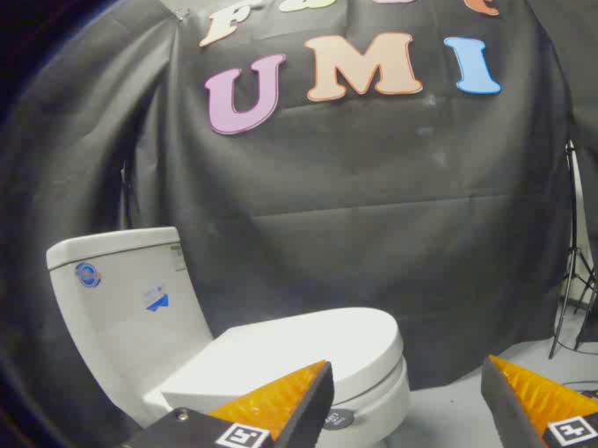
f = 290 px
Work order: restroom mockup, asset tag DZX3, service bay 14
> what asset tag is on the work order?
Asset tag DZX3
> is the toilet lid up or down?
The toilet lid is down.
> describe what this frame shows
A white toilet stands in front of a black cloth backdrop with colorful letters on it, with orange-and-black gripper fingers at the bottom edge.
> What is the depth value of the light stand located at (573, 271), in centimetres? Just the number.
70.2
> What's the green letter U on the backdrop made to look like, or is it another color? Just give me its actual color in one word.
Purple
